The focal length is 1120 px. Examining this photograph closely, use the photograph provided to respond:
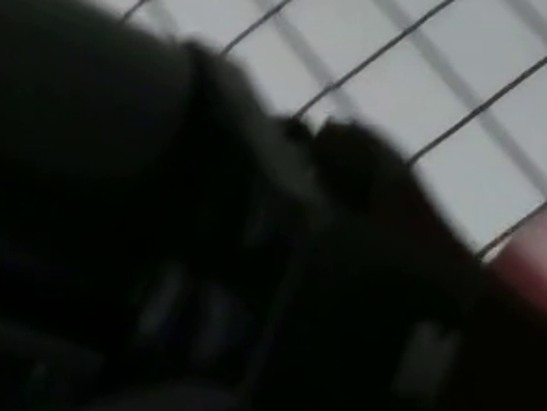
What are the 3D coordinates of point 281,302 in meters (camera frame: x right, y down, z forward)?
(0.001, 0.012, 0.144)

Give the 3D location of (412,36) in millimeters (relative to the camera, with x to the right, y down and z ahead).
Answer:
(55, -68, 446)

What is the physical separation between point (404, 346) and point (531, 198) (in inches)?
10.45

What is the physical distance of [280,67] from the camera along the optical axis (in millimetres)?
465

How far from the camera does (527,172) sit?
408 mm

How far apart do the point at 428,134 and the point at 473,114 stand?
0.019 metres

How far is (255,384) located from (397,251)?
2.7cm

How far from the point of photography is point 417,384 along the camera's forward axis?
0.505 ft

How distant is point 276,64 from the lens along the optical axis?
0.466 metres

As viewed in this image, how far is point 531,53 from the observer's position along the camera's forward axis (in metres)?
0.422

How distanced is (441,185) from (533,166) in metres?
0.035

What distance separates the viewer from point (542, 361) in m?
0.165

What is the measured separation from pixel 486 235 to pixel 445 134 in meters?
0.045

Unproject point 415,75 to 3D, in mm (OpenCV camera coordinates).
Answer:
(56, -52, 439)

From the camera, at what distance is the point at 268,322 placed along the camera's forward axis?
144mm

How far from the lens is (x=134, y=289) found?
0.145m

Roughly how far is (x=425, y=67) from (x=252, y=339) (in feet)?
1.018

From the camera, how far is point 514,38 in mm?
427
